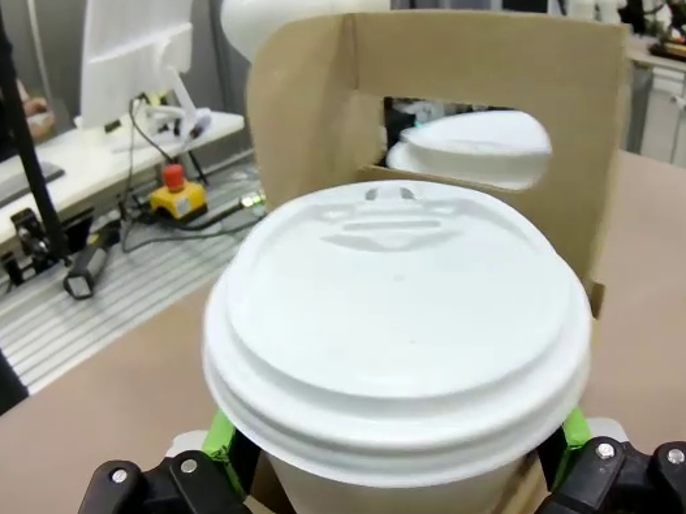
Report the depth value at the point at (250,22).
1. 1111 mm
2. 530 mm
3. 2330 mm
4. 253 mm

2

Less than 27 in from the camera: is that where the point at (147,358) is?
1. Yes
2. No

1

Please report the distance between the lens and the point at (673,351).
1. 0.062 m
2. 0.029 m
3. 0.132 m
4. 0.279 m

4

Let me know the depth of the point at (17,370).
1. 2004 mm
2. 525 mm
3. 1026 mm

2

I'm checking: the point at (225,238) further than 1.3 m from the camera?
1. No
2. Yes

1

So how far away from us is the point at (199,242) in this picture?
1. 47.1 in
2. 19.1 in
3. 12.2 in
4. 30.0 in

4

